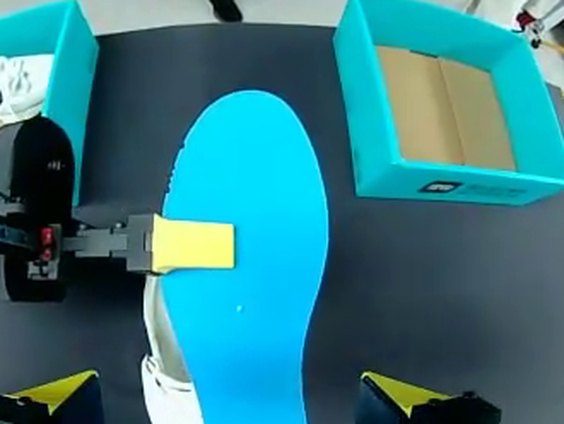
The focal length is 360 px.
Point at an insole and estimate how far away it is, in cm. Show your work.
Position in the image: (245, 173)
Edge pixels: (168, 306), (313, 306)
Apparent size = 313 - 168 = 145 px
Real size ≈ 7.2 cm
Depth = focal length · real size / apparent size = 360 · 7.2 / 145 = 17.9 cm
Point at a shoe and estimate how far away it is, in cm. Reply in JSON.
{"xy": [226, 11], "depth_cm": 133.2}
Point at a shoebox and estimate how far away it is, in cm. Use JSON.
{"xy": [450, 108], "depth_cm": 52.7}
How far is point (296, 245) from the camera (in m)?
0.174
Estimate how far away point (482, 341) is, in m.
0.484
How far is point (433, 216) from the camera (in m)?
0.508
